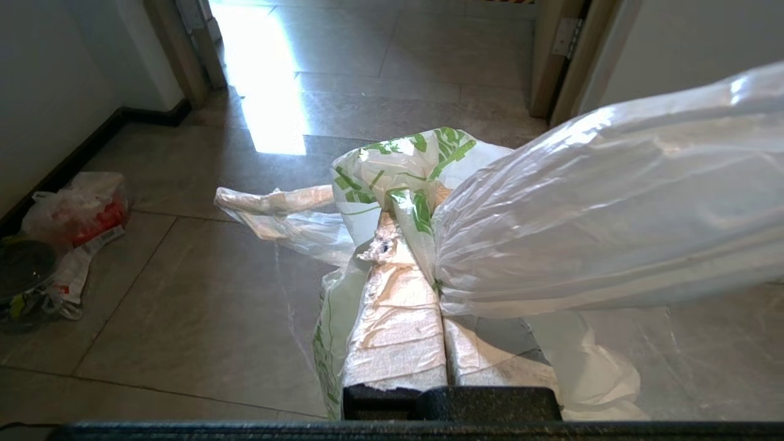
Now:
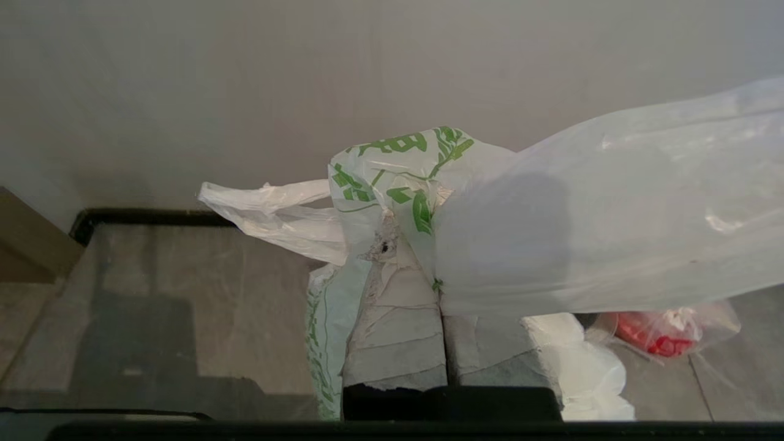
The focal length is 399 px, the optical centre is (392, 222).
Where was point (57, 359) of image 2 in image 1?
out of view
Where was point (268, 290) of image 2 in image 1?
[136, 338]
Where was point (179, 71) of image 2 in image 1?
out of view
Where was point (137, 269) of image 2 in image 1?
out of view
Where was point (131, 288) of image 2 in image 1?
out of view
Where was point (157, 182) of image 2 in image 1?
out of view
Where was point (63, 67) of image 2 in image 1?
out of view
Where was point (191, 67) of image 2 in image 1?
out of view
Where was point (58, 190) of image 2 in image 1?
out of view
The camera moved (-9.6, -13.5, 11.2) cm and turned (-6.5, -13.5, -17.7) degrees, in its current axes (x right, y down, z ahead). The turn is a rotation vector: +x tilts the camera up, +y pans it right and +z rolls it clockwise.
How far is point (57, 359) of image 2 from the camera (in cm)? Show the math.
Same point in image 1: out of view, so can't triangulate
Estimated depth ≈ 70.7 cm
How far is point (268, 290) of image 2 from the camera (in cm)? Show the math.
Same point in image 1: (136, 338)
Lens distortion: small
Corrected for the turn = (136, 338) rotated by (6.5, 13.5, 17.7) degrees = (242, 222)
Disparity in y = 222 - 290 = -68 px
Pixels from centre = 222 - 222 = 0 px
Depth = (focal length * move down - pixels from centre * move ahead) / disparity = (399 * (-13.5) - 0 * 11.2) / (-68) = (-5386.5 - 0) / (-68) = -5386.5 / (-68) = 79.2 cm
